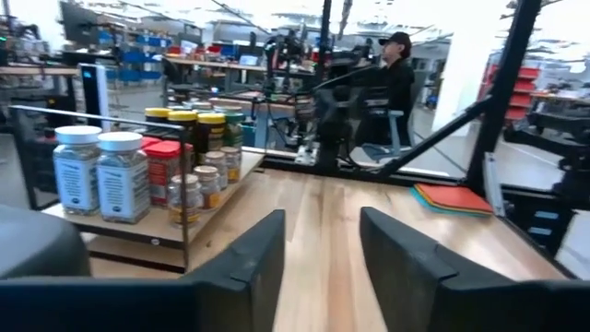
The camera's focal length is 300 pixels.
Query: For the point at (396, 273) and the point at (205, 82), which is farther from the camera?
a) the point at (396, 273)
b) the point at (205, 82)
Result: b
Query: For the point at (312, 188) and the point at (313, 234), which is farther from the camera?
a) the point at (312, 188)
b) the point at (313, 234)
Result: a
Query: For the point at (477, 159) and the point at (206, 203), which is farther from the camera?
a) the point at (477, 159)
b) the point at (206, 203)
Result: a
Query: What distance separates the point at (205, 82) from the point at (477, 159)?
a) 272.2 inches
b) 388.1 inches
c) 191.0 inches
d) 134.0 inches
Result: d
